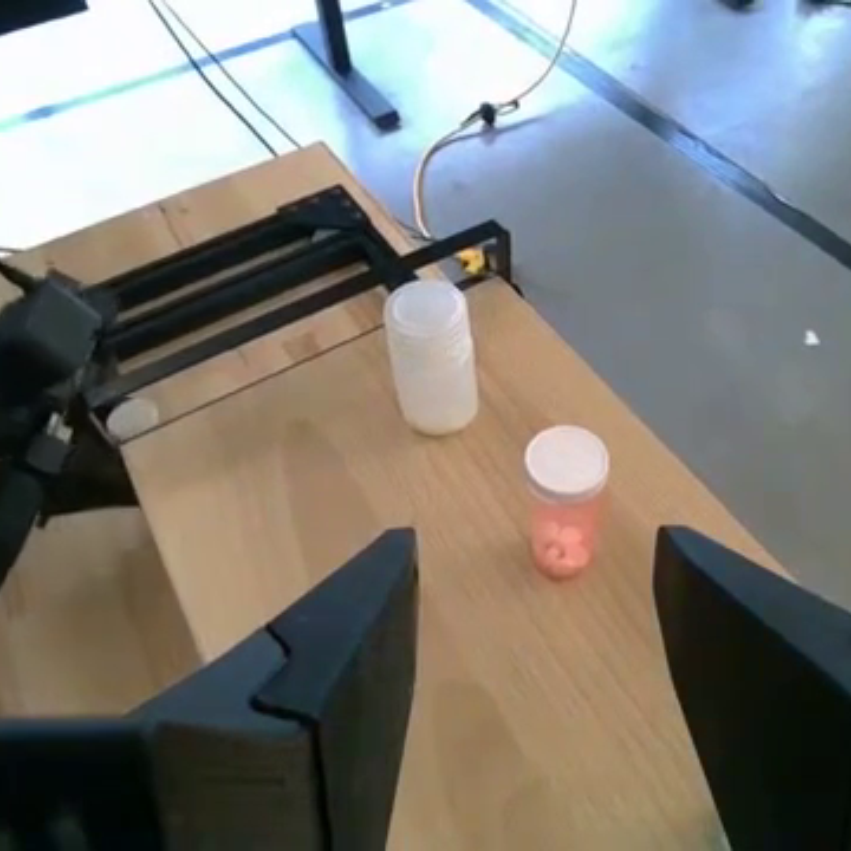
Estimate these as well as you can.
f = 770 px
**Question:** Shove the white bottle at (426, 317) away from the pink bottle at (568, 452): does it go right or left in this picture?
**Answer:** left

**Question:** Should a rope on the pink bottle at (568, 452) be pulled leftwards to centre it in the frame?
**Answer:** yes

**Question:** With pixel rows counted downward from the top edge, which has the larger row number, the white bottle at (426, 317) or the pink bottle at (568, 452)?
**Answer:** the pink bottle

